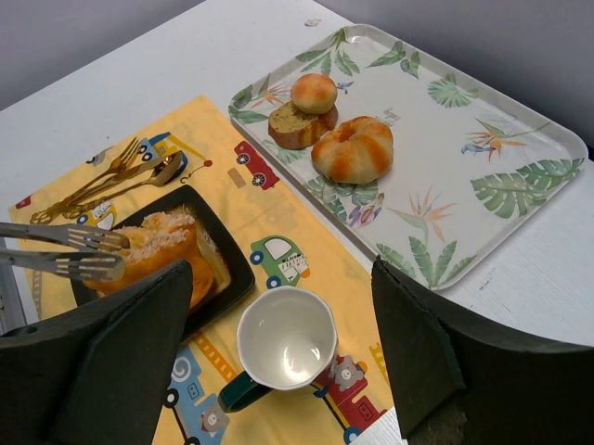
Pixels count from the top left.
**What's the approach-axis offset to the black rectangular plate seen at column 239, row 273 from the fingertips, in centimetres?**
14.7

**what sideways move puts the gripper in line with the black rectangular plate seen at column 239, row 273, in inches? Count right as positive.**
-2.4

